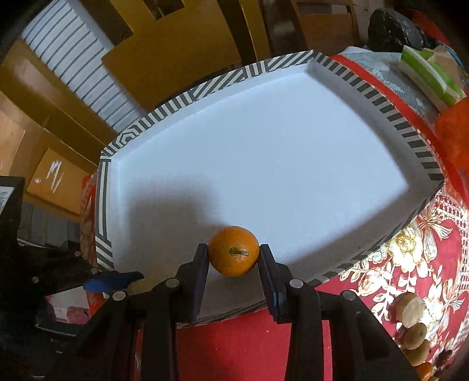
[INFO] width of the orange seen at (233, 249): 0.033 m.
[INFO] more distant of the white tray seen at (298, 155) / the orange seen at (233, 249): The white tray.
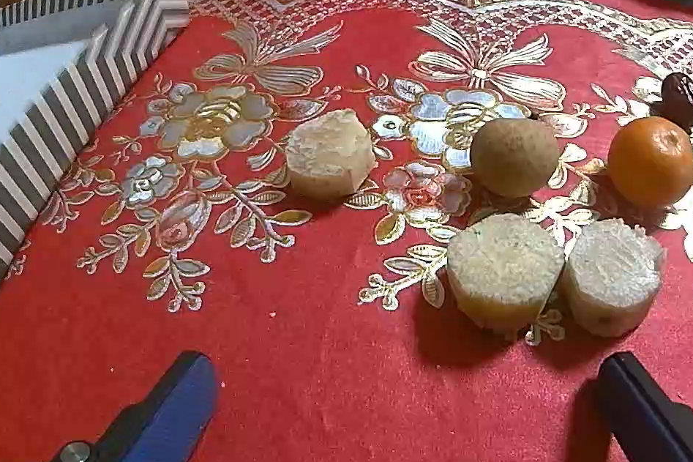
[INFO] width of the pale peeled sugarcane chunk seen at (503, 264): 0.029 m.
